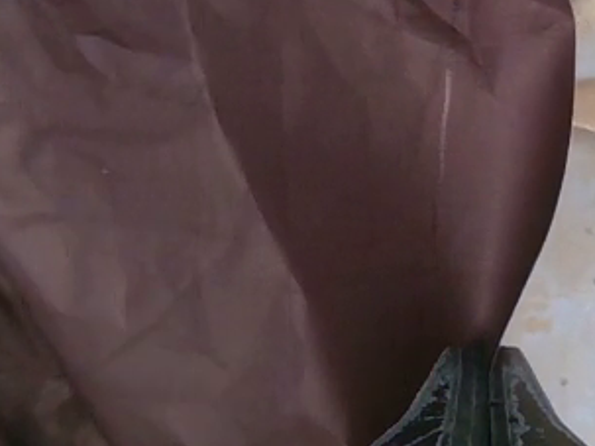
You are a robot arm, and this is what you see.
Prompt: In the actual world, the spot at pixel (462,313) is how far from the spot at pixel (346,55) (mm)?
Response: 62

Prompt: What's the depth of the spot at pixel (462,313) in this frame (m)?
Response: 0.171

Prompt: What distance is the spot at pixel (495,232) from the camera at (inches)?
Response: 6.7

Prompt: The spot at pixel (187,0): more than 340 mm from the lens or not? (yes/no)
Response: No

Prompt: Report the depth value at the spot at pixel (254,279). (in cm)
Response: 19.7

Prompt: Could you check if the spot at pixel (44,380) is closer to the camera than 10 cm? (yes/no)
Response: No

